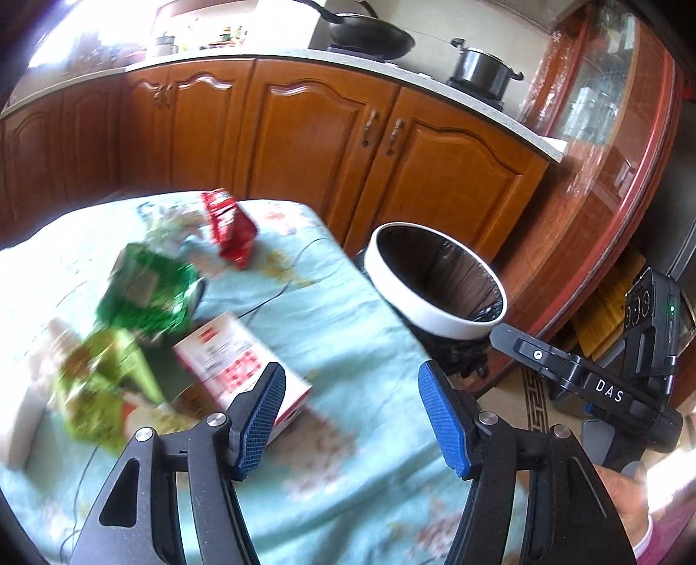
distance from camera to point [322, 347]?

224 mm

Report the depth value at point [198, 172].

846 mm

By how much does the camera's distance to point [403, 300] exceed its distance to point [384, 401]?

81 mm

